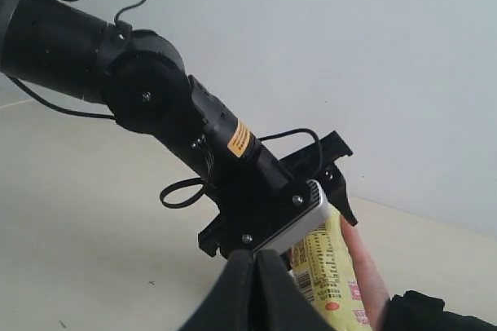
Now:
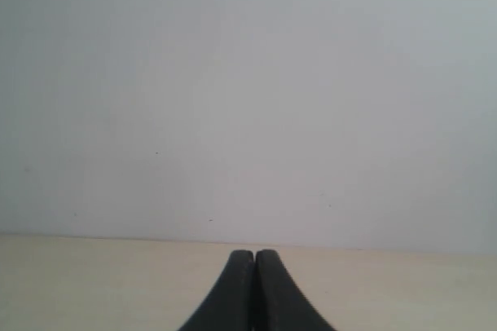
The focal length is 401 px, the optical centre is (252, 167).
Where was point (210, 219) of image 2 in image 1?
[362, 176]
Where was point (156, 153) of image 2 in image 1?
[326, 103]
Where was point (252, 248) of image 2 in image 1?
[398, 214]
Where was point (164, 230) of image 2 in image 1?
hidden
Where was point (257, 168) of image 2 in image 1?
[427, 137]
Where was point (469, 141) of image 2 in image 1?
out of view
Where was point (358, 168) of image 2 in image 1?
out of view
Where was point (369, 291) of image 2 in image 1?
out of view
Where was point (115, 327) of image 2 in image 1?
hidden
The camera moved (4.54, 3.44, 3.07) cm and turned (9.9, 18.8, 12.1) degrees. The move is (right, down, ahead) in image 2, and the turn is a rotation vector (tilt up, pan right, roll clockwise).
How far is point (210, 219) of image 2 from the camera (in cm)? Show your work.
Match in image 1: (362, 176)
Lens distortion: small
With the camera's turn undone = (362, 176) rotated by (-9.9, -18.8, -12.1) degrees = (236, 236)
Parallax in x = 236 - 210 = 26 px
Pixels from centre = 236 - 252 = -16 px
Depth = (focal length × move right - pixels from centre × move ahead) / parallax = (401 × 4.54 - (-16) × 3.07) / 26 = (1820.54 - (-49.12)) / 26 = 1869.66 / 26 = 71.9 cm
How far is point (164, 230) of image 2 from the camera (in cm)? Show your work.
Match in image 1: hidden, so can't triangulate
Depth by eye ≈ 73.2 cm
